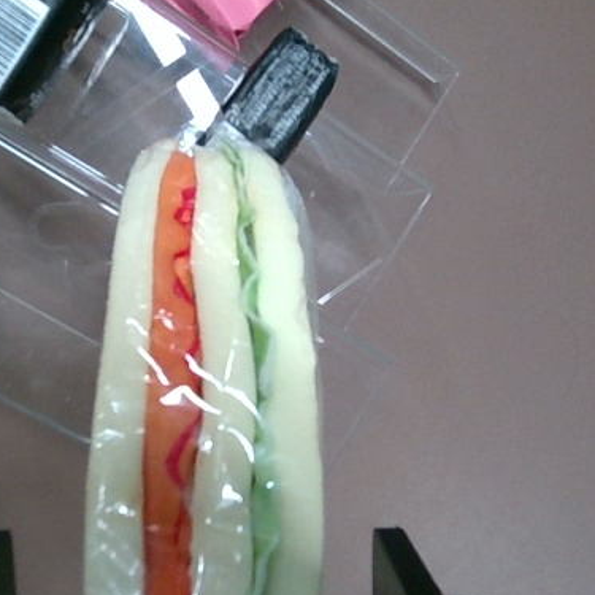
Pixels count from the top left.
Operator: Tell me the gap between the fingertips and the sandwich at <207, 468>.
A: 3.1 inches B: 1.5 inches C: 0.7 inches D: 6.7 inches
Robot: B
